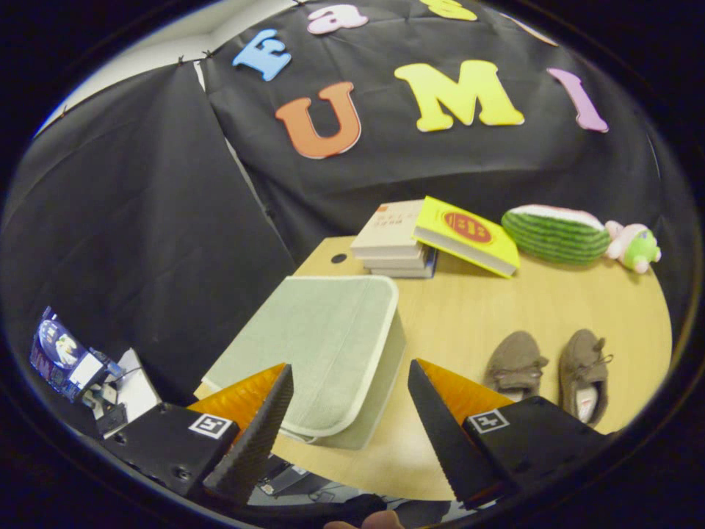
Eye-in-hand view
Checking: how far is the spot at pixel <348, 444> from my camera right now? Roughly is fine.
23 centimeters
Looking at this photo, what's the depth of the spot at pixel <357, 273>? Roughly is fine.
70 centimeters
I need the depth offset of the spot at pixel <319, 191> relative to the spot at pixel <393, 437>, please. Roughly is fine.
66 centimeters
Looking at this photo, would you say the spot at pixel <313, 100> is nearer to the camera than the spot at pixel <228, 335>? Answer yes or no.
Yes
What depth would a depth sensor at the camera report for the spot at pixel <266, 297>? Roughly is fine.
113 centimeters
Measure the straight-line distance from the spot at pixel <357, 273> to the spot at pixel <313, 100>. Roughly is fine.
72 centimeters
